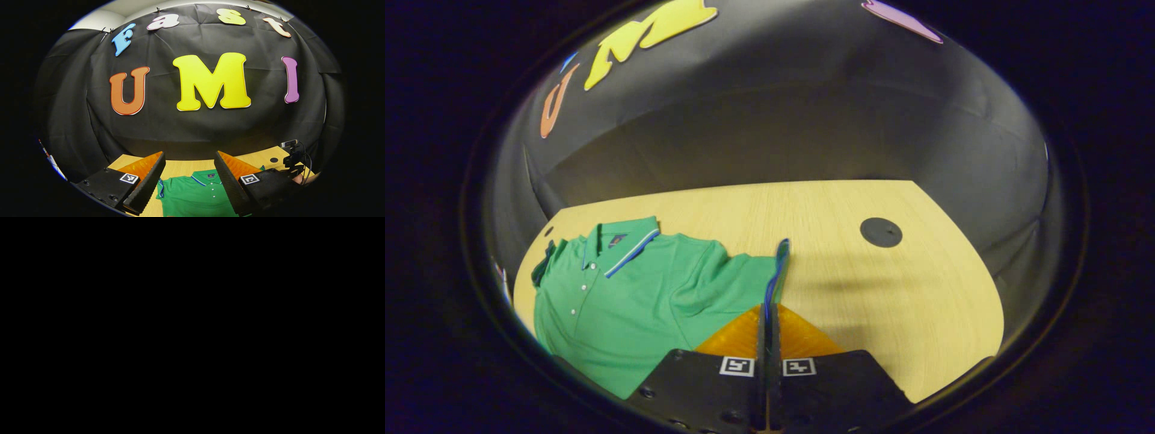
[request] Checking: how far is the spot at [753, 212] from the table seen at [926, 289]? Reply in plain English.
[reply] The segment joining the spot at [753, 212] and the table seen at [926, 289] has a length of 232 mm.
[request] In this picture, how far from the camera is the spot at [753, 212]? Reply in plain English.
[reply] Seen from the camera, the spot at [753, 212] lies at a depth of 253 mm.
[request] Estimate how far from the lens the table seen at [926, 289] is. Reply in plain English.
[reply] The z-distance from the camera to the table seen at [926, 289] is 131 mm.
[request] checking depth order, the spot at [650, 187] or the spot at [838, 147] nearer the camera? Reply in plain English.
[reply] Of the spot at [650, 187] and the spot at [838, 147], the camera is closer to the spot at [838, 147].
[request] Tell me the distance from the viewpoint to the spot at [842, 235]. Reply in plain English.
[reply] The spot at [842, 235] is at a depth of 205 mm.
